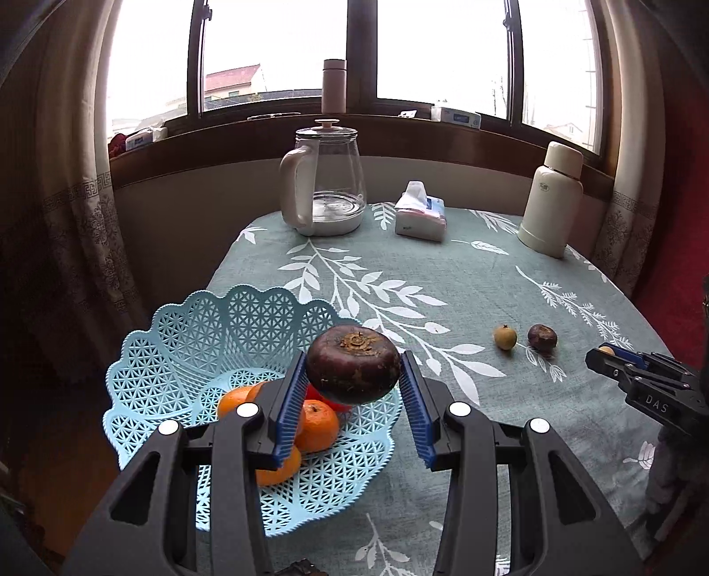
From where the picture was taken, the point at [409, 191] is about fifty-five centimetres away.
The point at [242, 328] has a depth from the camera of twenty-five centimetres.
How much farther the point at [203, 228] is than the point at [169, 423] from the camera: sixty-six centimetres.
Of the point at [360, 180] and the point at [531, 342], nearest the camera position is the point at [531, 342].
